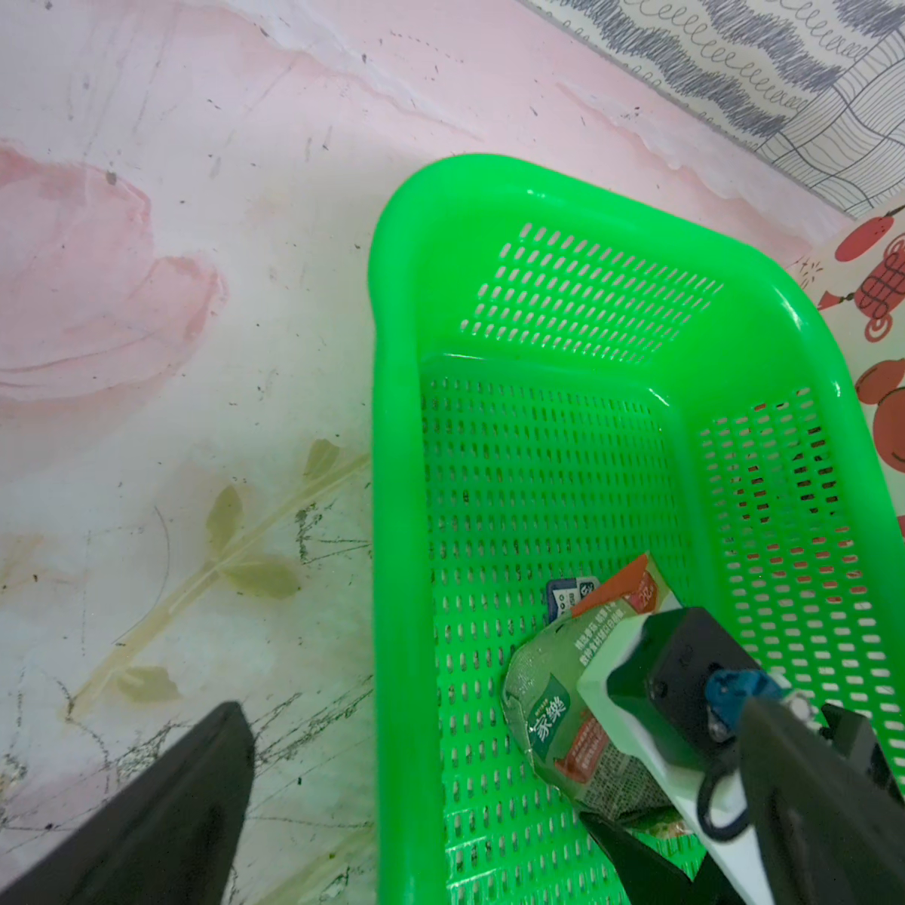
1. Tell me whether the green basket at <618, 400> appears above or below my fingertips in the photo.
Above.
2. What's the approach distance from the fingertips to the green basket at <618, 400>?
~23.8 cm.
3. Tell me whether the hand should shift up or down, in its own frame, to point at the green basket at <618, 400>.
Down.
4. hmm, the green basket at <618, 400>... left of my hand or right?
Right.
